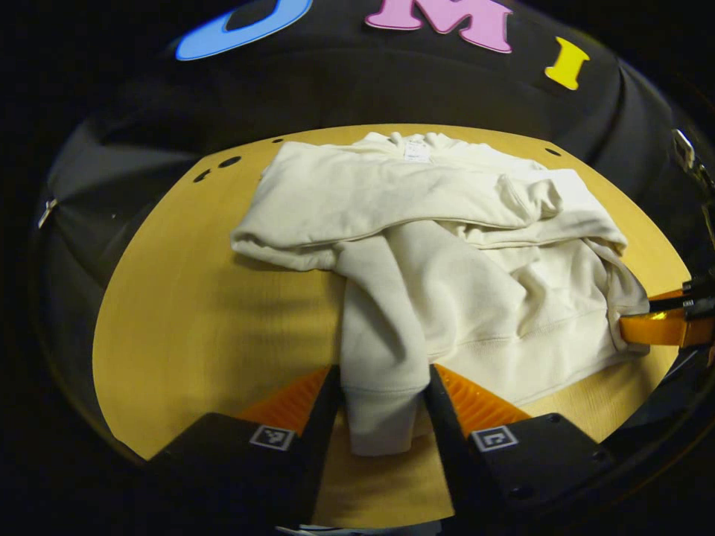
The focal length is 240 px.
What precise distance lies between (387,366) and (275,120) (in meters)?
0.606

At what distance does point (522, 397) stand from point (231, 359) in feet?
0.685

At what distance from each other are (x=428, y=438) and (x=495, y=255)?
0.568 feet

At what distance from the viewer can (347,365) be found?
0.412 ft

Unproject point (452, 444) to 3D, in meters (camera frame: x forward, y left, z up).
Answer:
(0.060, -0.033, -0.075)

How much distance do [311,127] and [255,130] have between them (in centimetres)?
14.5

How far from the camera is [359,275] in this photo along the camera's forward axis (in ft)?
0.530

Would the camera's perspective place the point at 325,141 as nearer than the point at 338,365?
No

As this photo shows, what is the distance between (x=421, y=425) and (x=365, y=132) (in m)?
0.568

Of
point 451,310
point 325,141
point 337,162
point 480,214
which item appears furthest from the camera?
point 325,141

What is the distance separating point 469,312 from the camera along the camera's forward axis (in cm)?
14.0

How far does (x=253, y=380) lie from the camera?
0.142 meters

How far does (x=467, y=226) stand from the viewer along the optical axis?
0.626ft

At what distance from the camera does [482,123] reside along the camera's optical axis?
479 mm

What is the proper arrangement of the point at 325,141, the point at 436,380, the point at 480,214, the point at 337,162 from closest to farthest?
the point at 436,380 < the point at 480,214 < the point at 337,162 < the point at 325,141

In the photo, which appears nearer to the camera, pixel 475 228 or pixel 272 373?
pixel 272 373

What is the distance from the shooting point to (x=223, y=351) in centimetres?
15.8

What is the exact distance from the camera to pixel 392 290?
0.146 meters

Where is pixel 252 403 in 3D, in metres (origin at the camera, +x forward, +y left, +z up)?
(0.129, 0.077, -0.106)

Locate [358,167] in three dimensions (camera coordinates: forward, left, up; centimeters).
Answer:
(25.5, 0.1, 13.2)

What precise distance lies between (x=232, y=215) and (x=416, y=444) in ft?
1.089

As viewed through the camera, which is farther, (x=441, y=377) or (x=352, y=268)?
(x=352, y=268)

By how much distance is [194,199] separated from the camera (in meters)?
0.343
